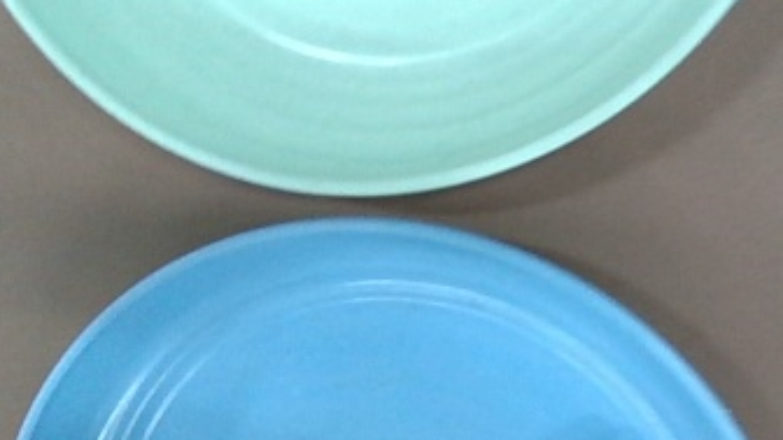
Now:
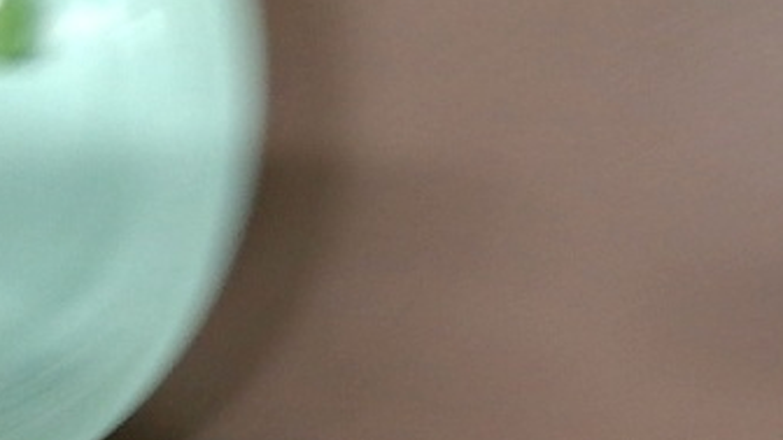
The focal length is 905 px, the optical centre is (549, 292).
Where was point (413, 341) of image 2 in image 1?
out of view
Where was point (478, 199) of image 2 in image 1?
out of view
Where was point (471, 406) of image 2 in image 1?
out of view
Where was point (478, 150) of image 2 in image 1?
out of view
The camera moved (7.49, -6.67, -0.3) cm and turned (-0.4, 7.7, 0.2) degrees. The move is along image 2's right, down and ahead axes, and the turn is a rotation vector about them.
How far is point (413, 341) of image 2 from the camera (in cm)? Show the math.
In image 1: out of view, so can't triangulate
Depth ≈ 22.0 cm
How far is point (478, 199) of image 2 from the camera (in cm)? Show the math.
In image 1: out of view, so can't triangulate
Depth ≈ 21.4 cm
